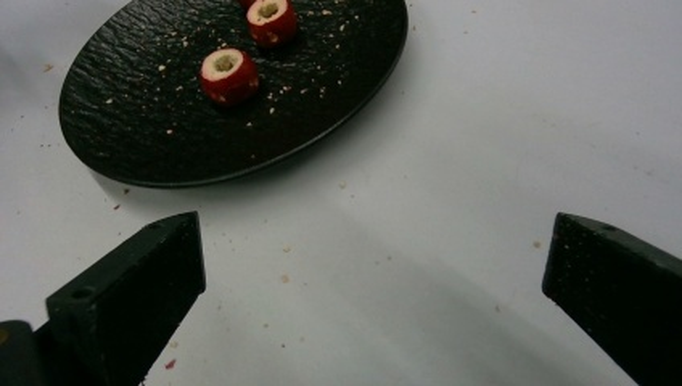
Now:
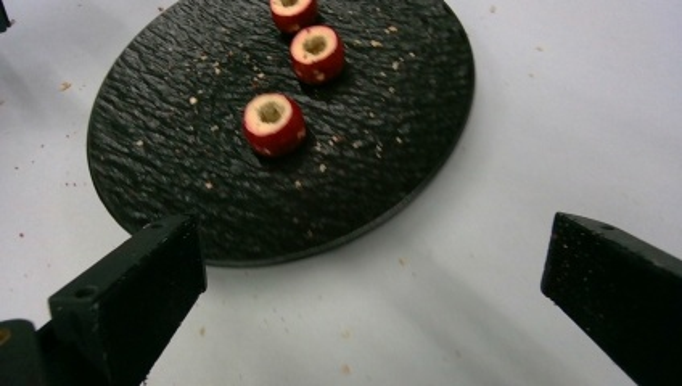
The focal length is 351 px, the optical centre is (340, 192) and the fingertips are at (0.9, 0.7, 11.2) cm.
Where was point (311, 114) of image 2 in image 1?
[266, 72]
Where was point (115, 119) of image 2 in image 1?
[87, 83]
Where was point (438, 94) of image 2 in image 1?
[376, 44]
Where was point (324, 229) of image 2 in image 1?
[266, 153]
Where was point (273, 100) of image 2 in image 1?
[228, 54]
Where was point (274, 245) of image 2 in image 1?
[220, 168]
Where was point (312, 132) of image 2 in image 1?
[266, 85]
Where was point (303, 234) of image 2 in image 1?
[247, 157]
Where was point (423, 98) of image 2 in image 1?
[363, 49]
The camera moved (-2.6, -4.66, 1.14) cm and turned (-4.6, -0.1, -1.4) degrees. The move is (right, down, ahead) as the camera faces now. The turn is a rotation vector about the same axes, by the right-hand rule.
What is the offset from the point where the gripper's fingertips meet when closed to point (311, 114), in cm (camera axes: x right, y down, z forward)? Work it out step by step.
Same point in image 1: (266, 72)
Lens distortion: small
With the camera's turn undone = (266, 72) rotated by (4.6, 0.1, 1.4) degrees = (268, 38)
Shift in y = 38 - 114 = -76 px
Pixels from centre = 38 - 192 = -154 px
Depth = (focal length · move down - pixels from centre · move ahead) / shift = (351 · (-4.66) - (-154) · 1.14) / (-76) = (-1635.66 - (-175.56)) / (-76) = -1460.1 / (-76) = 19.2 cm
Right of the camera = (x - centre x) · depth / focal length = (311 - 340) · 19.2 / 351 = -1.6 cm
Down from the camera = (y - centre y) · depth / focal length = (114 - 192) · 19.2 / 351 = -4.3 cm
Offset = (right, down, depth) - fingertips = (-1.6, -4.3, 19.2) - (0.9, 0.7, 11.2) = (-2.5, -5.0, 8.0) cm
Between the fingers? no
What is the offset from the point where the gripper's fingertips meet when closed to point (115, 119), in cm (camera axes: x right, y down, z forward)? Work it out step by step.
Same point in image 1: (87, 83)
Lens distortion: small
With the camera's turn undone = (87, 83) rotated by (4.6, 0.1, 1.4) degrees = (84, 45)
Shift in y = 45 - 119 = -74 px
Pixels from centre = 45 - 192 = -147 px
Depth = (focal length · move down - pixels from centre · move ahead) / shift = (351 · (-4.66) - (-147) · 1.14) / (-74) = (-1635.66 - (-167.58)) / (-74) = -1468.08 / (-74) = 19.8 cm
Right of the camera ≈ -12.8 cm
Down from the camera ≈ -4.2 cm
Offset = (right, down, depth) - fingertips = (-12.8, -4.2, 19.8) - (0.9, 0.7, 11.2) = (-13.7, -4.9, 8.6) cm
Between the fingers? no
